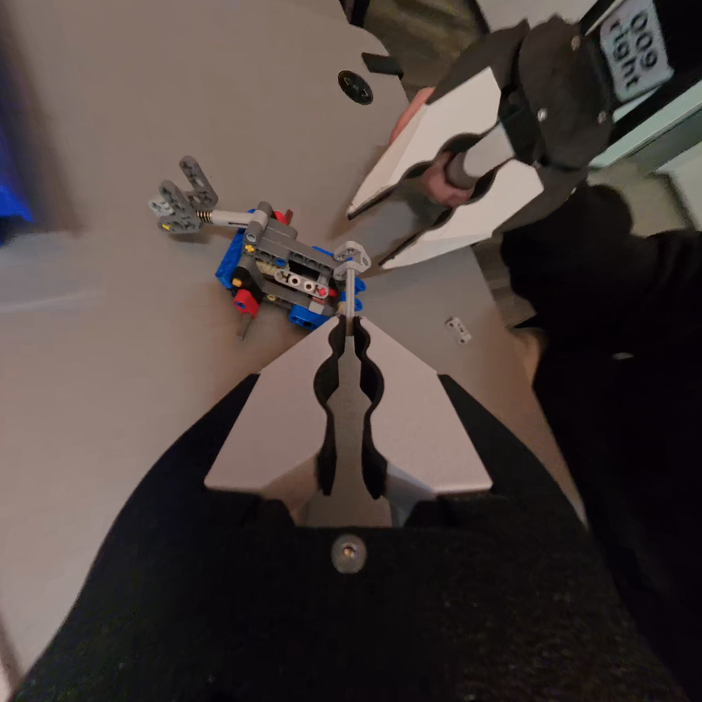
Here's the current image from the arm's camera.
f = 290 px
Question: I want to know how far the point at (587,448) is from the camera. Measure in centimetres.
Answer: 27.1 cm

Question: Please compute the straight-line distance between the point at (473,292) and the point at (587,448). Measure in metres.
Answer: 0.179 m

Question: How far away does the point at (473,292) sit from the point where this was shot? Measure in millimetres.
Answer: 267 mm

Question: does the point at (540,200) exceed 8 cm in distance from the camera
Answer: yes

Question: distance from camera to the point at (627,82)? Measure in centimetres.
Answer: 15.5 cm

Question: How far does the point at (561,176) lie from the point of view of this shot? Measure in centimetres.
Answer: 16.9 cm

